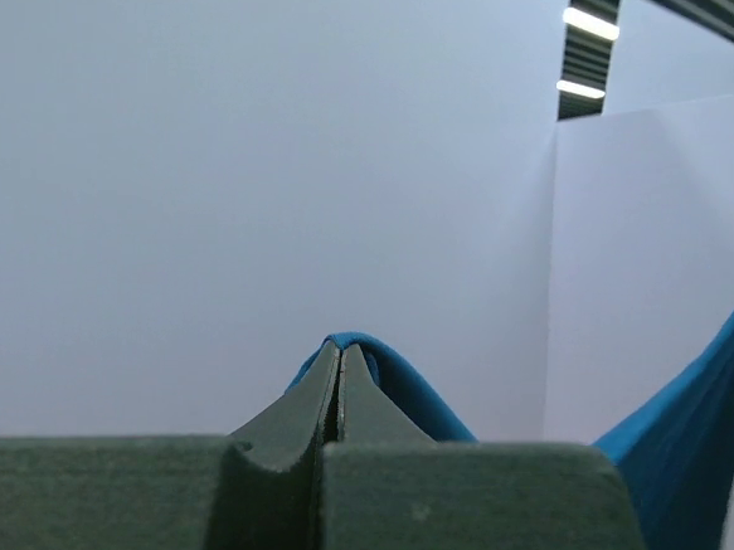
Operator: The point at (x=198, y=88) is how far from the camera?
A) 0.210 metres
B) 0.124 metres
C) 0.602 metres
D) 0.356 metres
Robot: C)
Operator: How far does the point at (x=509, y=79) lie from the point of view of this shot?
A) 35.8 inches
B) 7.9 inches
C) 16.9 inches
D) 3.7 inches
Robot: A)
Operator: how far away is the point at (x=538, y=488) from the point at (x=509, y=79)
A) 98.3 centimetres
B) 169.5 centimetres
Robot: A)
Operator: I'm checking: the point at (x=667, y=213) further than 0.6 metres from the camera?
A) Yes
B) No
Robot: A)
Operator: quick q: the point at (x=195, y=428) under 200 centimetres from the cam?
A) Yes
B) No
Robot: A)
